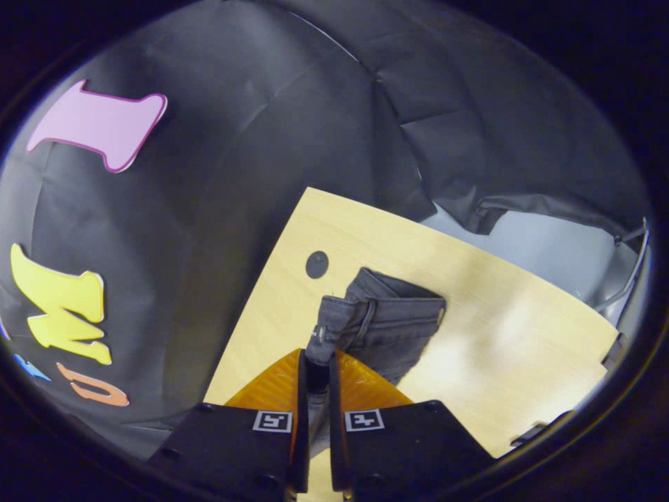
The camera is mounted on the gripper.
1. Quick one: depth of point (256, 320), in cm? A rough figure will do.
About 48 cm.
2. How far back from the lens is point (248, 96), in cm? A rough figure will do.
About 31 cm.
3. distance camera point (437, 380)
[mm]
About 222 mm.
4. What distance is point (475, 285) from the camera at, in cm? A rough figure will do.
About 23 cm.
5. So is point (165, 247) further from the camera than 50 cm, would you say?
No.
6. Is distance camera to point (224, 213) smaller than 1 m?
Yes.
